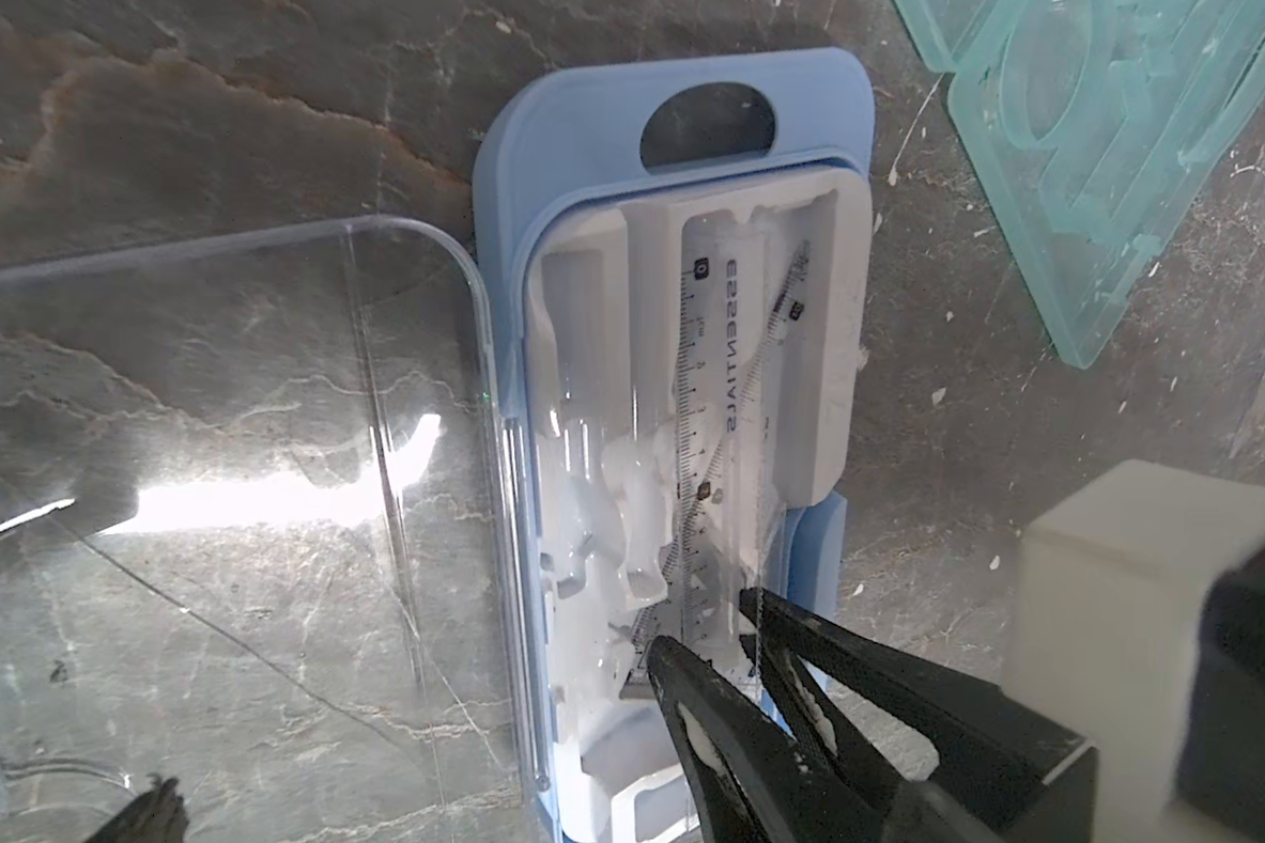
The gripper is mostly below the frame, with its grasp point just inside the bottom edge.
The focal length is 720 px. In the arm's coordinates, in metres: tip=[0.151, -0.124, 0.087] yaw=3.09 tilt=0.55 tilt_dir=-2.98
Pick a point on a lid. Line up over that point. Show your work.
Lid: pixel (156, 455)
Spot straight below the gripper: (355, 569)
Offset right in the image ~ -0.033 m
Offset up in the image ~ 0.032 m
Image right, in the arm's axes = (cos(yaw), sin(yaw)) = (cos(3.09), sin(3.09)) = (-0.999, 0.052)
Image up, in the arm's axes = (-sin(yaw), cos(yaw)) = (-0.052, -0.999)
Move = offset right * image right + offset up * image up = -0.033 * (-0.999, 0.052) + 0.032 * (-0.052, -0.999) = (0.031, -0.034) m
New position = tip + move = (0.151, -0.124) + (0.031, -0.034) = (0.182, -0.158) m
Distance to move = sqrt(0.031**2 + (-0.034)**2) = 0.046 m
Lined up to begin with (within 0.02 m)? 0.046 >= 0.02, so no
